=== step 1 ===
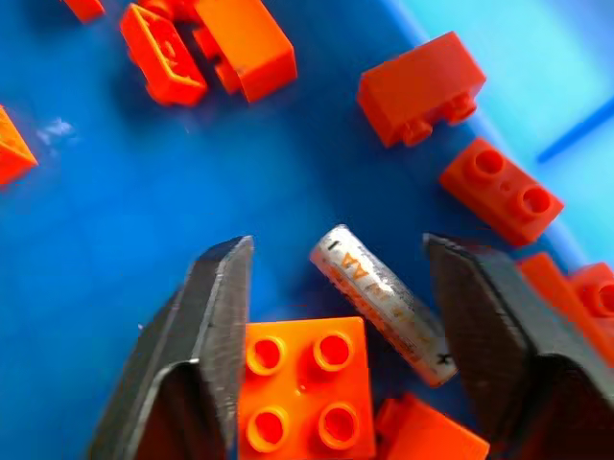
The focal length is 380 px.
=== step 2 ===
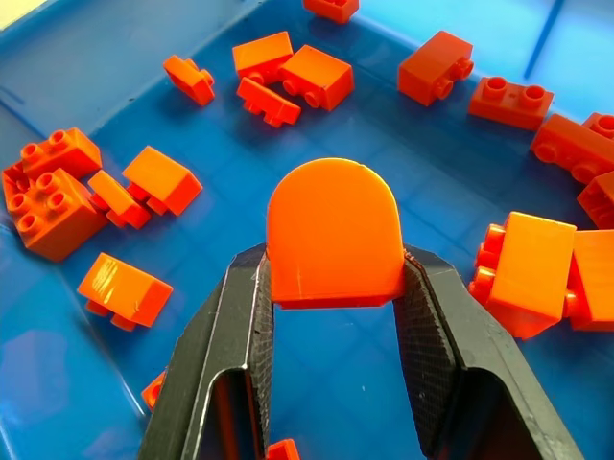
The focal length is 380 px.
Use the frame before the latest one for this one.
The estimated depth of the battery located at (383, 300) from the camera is 102 millimetres.
